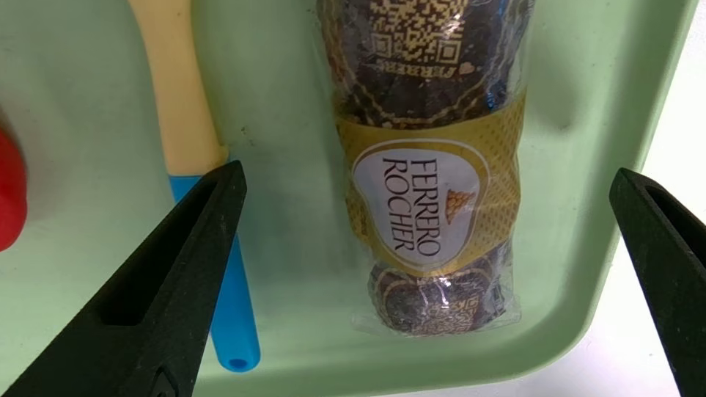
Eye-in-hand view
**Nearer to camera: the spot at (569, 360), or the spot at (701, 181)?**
The spot at (701, 181)

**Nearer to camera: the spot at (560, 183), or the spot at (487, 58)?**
The spot at (487, 58)

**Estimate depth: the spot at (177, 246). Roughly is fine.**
95 millimeters

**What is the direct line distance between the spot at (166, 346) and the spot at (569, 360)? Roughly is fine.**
186 millimeters

